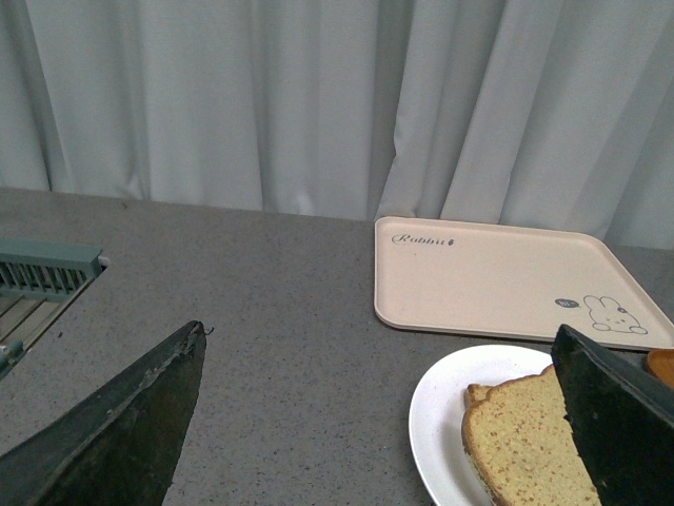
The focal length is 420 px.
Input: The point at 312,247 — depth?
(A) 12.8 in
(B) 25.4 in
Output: B
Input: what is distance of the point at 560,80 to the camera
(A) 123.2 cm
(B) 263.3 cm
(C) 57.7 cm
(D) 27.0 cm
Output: C
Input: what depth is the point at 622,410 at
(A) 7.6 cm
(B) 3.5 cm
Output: A
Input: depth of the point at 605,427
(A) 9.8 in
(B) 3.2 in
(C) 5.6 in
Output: B
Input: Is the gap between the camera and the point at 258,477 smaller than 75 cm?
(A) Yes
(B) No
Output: A
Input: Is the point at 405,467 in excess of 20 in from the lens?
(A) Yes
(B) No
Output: B
